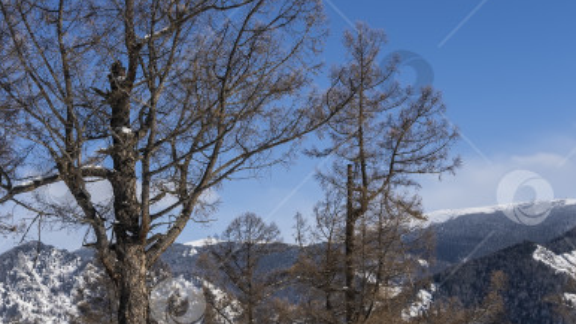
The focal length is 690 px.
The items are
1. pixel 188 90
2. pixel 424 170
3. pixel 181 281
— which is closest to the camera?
pixel 188 90

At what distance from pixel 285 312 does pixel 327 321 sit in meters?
1.82

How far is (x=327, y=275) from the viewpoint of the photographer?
22.5 meters

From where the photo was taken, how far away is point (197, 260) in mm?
29912

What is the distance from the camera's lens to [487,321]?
2417 cm

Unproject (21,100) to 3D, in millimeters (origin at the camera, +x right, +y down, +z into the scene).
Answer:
(-4701, -1070, 12105)

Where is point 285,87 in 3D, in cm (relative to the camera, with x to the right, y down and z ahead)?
(-5, -144, 1363)

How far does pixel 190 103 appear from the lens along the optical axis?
13004 millimetres

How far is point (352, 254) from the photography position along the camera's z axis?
21759mm

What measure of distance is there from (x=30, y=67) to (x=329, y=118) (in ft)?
19.0

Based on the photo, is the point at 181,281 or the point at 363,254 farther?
the point at 181,281

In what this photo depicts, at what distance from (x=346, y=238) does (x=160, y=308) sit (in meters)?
7.87

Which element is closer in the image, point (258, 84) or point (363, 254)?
point (258, 84)

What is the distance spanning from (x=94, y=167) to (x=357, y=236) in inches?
436

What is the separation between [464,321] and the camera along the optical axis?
72.0 feet

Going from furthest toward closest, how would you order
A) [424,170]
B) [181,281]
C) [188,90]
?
[181,281], [424,170], [188,90]

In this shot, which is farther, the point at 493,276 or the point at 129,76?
the point at 493,276

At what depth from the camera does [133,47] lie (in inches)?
523

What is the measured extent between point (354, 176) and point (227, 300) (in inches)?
388

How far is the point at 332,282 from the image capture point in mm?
22628

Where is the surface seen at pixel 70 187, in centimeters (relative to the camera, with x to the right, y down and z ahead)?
(-417, 49, 1307)

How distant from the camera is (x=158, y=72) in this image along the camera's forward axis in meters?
13.2

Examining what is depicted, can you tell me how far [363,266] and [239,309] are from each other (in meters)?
9.71
